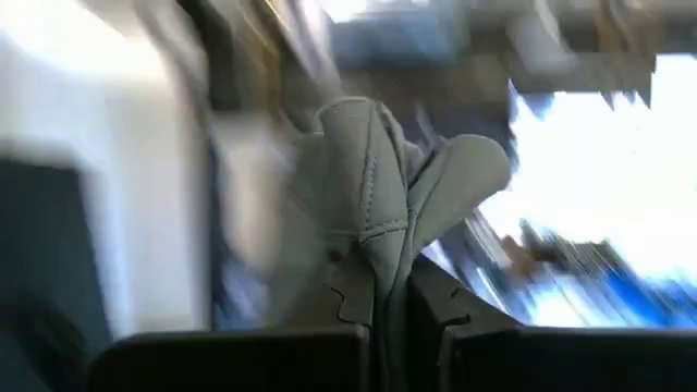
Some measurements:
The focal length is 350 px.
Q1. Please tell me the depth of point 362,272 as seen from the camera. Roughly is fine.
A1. Roughly 8cm.

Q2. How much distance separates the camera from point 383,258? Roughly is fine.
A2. Roughly 9cm.

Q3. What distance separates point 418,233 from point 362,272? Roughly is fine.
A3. Roughly 2cm.

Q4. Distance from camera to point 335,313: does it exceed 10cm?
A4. No.

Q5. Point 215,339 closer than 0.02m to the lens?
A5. No.

